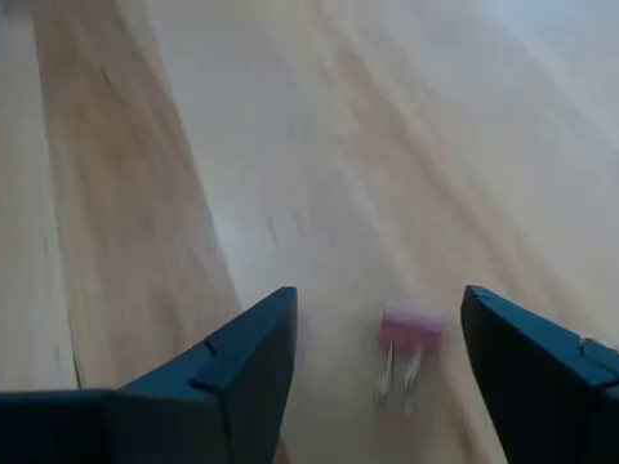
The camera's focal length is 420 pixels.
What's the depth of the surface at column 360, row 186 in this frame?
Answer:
Close to 13.4 centimeters.
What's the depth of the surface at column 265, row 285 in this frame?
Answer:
Close to 12.0 centimeters.
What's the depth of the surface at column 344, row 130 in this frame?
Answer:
Close to 14.5 centimeters.
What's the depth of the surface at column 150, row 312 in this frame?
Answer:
Close to 11.8 centimeters.
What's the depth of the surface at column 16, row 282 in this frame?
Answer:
Close to 12.5 centimeters.
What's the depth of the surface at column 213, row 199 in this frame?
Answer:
Close to 13.4 centimeters.
